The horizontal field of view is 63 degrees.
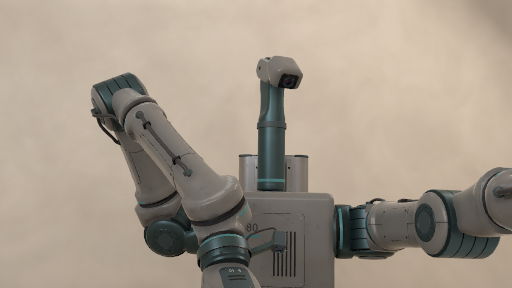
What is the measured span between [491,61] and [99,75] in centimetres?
197.9

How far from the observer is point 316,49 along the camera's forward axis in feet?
6.710

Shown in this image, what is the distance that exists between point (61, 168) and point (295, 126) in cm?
105.1

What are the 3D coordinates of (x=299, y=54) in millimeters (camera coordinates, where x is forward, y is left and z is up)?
(2027, -211, 434)

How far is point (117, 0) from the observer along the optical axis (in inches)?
74.94

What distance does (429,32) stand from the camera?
2168 mm

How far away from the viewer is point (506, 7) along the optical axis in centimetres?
227.0

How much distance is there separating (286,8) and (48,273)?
5.230 feet

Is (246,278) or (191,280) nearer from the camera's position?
(246,278)

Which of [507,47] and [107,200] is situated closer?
[107,200]

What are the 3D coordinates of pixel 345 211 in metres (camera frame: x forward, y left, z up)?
(0.846, -0.181, -0.137)

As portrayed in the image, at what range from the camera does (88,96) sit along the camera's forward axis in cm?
183.0

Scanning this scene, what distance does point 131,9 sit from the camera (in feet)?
6.265

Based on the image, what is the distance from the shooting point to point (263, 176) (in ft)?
2.904

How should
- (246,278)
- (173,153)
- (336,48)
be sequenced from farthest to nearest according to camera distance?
(336,48)
(173,153)
(246,278)

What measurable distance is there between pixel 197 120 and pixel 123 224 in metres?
0.555

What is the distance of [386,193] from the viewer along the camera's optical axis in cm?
201.8

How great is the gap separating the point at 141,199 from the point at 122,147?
11.3 centimetres

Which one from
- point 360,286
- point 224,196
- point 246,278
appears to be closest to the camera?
point 246,278

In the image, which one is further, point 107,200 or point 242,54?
point 242,54

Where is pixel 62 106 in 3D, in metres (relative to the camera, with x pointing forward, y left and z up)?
(1.806, 0.837, 0.162)

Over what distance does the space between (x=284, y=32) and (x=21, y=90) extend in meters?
1.207

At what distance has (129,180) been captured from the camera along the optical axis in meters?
1.817
